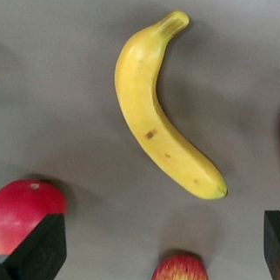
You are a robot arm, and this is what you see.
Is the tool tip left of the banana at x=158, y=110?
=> no
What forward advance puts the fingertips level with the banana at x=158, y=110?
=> In the pointing direction, the distance still to close between the jaws and the banana at x=158, y=110 is 5.9 inches.
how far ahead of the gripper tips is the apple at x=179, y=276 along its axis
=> Projected onto the approach axis, the distance from the fingertips to the apple at x=179, y=276 comes to 7.2 inches.
